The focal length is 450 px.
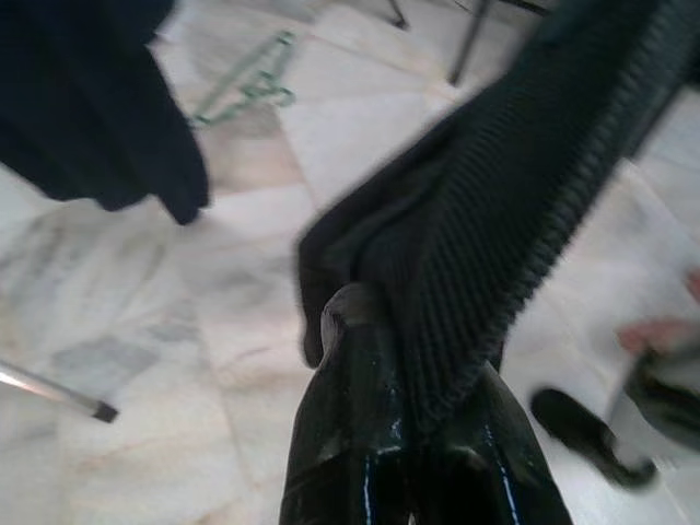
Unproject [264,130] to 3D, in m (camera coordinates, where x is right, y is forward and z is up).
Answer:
(-0.201, 0.997, 0.296)

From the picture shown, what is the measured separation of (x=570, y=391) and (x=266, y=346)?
52.4 centimetres

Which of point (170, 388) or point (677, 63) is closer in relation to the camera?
point (677, 63)

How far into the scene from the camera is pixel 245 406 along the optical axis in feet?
2.446

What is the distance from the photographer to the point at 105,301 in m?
0.843

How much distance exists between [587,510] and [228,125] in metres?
0.994

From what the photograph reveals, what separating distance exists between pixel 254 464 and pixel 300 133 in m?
0.673

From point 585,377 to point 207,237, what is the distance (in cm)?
74.2

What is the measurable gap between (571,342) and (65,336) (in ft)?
3.030

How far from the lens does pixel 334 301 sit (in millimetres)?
84

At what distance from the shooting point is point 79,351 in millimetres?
807

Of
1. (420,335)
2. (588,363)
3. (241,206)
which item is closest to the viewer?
(420,335)

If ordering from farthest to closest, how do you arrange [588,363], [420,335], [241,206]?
[241,206] > [588,363] > [420,335]

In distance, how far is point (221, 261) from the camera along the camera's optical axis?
86.2 cm

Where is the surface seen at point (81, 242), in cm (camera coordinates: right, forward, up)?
(-55.4, 89.8, 4.0)

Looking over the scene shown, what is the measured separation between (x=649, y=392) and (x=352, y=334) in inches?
18.03

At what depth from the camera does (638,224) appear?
87.8 centimetres

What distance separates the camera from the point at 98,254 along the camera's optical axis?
885 mm

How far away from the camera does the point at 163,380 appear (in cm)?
77.2

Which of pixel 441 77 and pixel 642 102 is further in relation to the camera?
pixel 441 77

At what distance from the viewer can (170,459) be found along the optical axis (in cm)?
71.4

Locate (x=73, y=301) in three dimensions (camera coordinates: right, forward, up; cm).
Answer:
(-53.8, 84.8, -7.6)

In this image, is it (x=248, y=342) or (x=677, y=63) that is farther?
(x=248, y=342)
